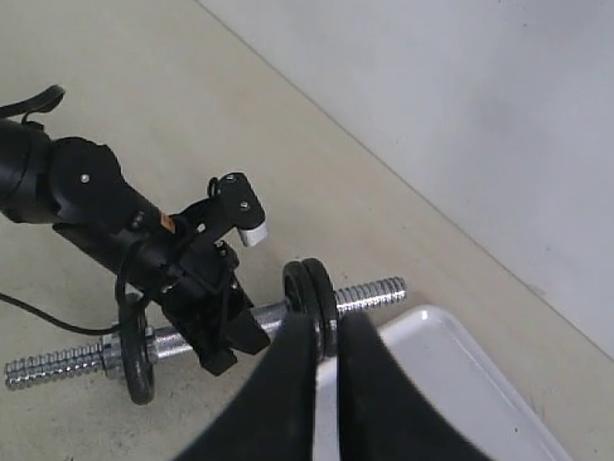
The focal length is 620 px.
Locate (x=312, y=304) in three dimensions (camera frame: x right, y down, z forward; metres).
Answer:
(0.005, 0.064, 0.549)

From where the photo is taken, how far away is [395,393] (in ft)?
0.285

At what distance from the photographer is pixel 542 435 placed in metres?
0.577

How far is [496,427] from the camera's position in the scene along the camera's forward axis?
22.94 inches

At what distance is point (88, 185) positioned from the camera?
0.418m

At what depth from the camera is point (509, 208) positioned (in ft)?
2.099

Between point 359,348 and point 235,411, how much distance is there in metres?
0.025

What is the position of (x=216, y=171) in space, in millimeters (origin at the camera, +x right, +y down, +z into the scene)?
(-109, -70, 746)

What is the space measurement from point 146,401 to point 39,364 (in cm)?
9.6

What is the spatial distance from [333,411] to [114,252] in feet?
0.833

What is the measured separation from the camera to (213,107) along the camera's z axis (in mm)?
814

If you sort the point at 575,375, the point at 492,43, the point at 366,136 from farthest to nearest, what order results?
1. the point at 366,136
2. the point at 575,375
3. the point at 492,43

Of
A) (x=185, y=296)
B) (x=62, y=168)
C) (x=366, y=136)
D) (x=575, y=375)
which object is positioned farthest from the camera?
(x=366, y=136)

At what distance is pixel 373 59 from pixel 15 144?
41.3 centimetres

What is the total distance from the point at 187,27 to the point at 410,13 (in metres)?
0.424

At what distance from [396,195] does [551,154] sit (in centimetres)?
22.1

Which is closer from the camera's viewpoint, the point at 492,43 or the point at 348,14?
the point at 492,43

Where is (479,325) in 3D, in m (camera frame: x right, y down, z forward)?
(0.180, 0.099, 0.648)

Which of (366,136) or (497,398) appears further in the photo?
(366,136)

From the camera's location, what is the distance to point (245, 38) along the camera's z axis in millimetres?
895

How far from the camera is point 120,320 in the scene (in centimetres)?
51.0

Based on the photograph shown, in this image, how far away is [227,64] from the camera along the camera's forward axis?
87.1cm

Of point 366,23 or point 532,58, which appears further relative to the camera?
point 366,23
